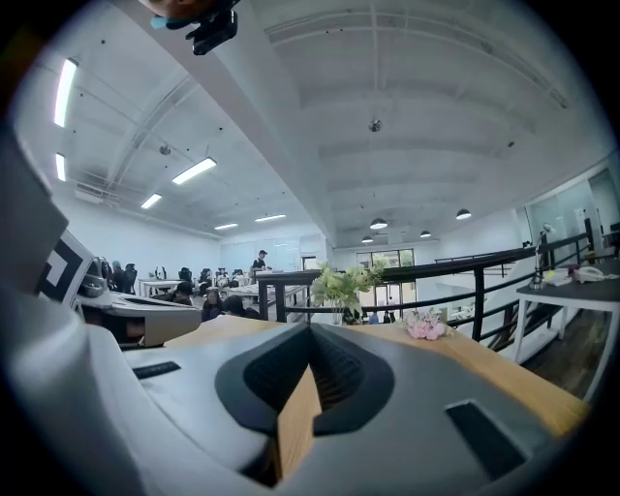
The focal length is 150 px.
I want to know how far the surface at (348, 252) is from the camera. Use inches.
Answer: 232.9
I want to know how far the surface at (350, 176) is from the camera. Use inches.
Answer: 158.8
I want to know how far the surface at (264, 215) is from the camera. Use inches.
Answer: 241.9
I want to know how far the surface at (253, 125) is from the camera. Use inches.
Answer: 42.1
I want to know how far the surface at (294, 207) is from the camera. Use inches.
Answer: 232.4
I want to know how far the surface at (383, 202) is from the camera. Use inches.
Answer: 210.1
